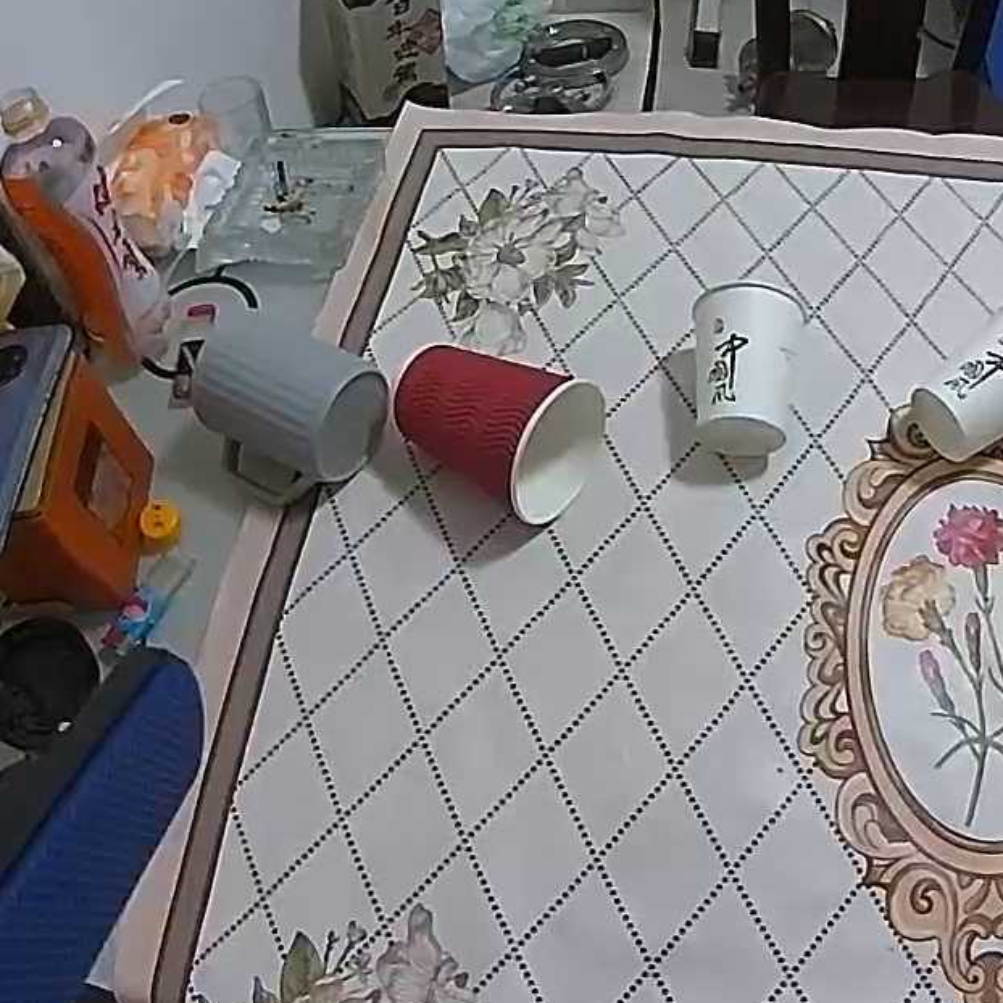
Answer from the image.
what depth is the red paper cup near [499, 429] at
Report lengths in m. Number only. 0.523
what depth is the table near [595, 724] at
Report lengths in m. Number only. 0.494
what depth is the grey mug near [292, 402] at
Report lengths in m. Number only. 0.547
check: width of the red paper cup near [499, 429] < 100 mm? Yes.
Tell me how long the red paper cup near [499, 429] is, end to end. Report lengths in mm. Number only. 127
